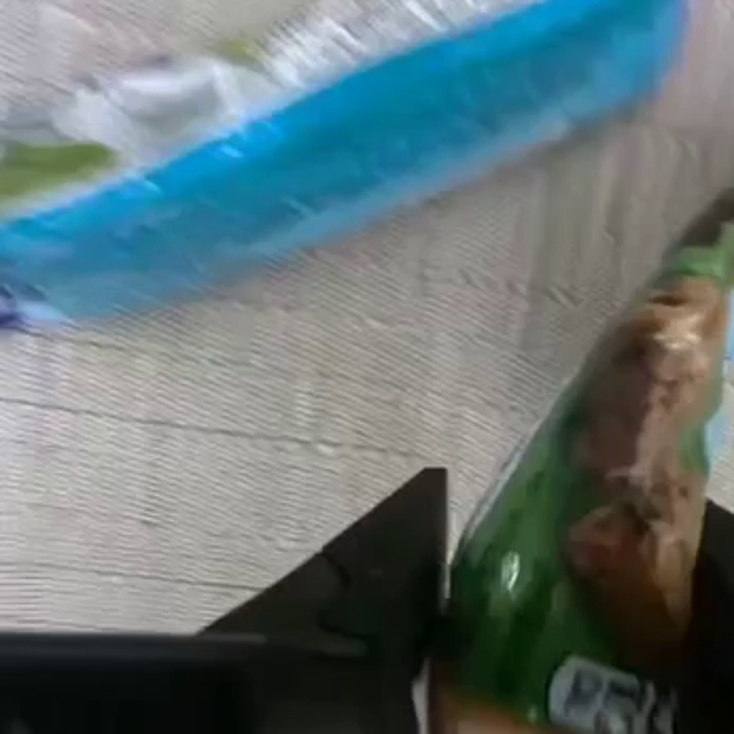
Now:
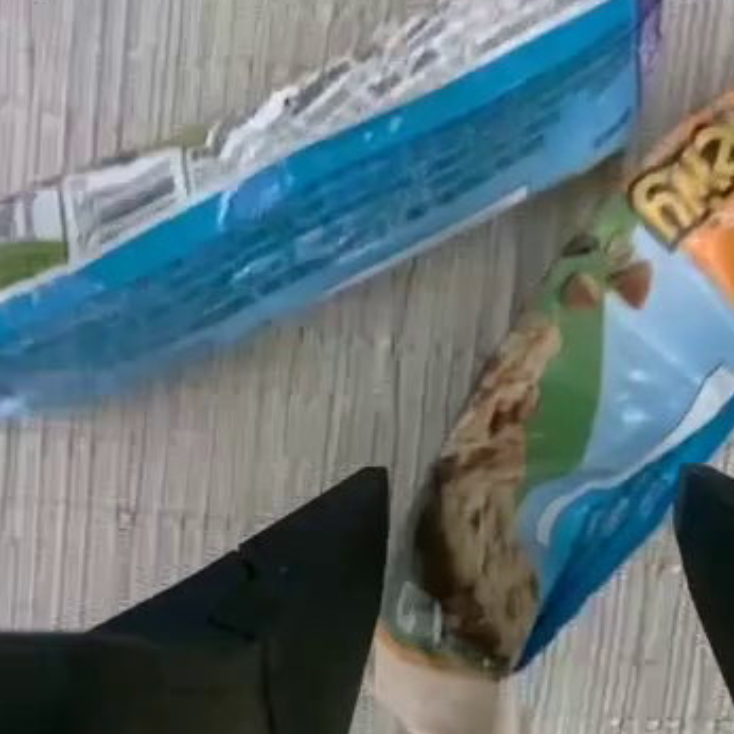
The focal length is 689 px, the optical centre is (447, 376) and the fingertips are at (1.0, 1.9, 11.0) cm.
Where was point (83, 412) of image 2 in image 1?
[116, 321]
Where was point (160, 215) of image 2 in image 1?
[212, 128]
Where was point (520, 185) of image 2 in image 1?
[564, 118]
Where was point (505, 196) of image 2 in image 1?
[549, 128]
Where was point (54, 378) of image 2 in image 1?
[90, 286]
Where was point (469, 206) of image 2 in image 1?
[516, 137]
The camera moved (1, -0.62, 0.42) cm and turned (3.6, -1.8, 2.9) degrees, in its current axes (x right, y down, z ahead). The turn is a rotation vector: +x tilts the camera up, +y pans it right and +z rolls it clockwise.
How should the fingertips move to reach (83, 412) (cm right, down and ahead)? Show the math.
Match in image 1: (116, 321)
Lens distortion: small
Without the rotation = (116, 321) rotated by (-3.6, 1.8, -2.9) degrees = (142, 381)
Parallax in x = 142 - 83 = 59 px
Pixels from centre = 142 - 447 = -305 px
Depth = (focal length * move right - pixels from centre * move ahead) / parallax = (689 * 1 - (-305) * 0.42) / 59 = (689 - (-128.1)) / 59 = 817.1 / 59 = 13.8 cm
Right of the camera = (x - centre x) * depth / focal length = (83 - 447) * 13.8 / 689 = -7.3 cm
Down from the camera = (y - centre y) * depth / focal length = (412 - 376) * 13.8 / 689 = 0.7 cm
Offset = (right, down, depth) - fingertips = (-7.3, 0.7, 13.8) - (1.0, 1.9, 11.0) = (-8.3, -1.2, 2.8) cm
Would closing now pinch that exact spot? no
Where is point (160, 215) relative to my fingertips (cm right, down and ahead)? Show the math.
Match in image 1: (212, 128)
Lens distortion: small
Without the rotation = (212, 128) rotated by (-3.6, 1.8, -2.9) degrees = (229, 189)
Parallax in x = 229 - 160 = 69 px
Pixels from centre = 229 - 447 = -218 px
Depth = (focal length * move right - pixels from centre * move ahead) / parallax = (689 * 1 - (-218) * 0.42) / 69 = (689 - (-91.56)) / 69 = 780.56 / 69 = 11.3 cm
Right of the camera = (x - centre x) * depth / focal length = (160 - 447) * 11.3 / 689 = -4.7 cm
Down from the camera = (y - centre y) * depth / focal length = (215 - 376) * 11.3 / 689 = -2.6 cm
Offset = (right, down, depth) - fingertips = (-4.7, -2.6, 11.3) - (1.0, 1.9, 11.0) = (-5.7, -4.5, 0.3) cm
Would closing now pinch that exact spot? no
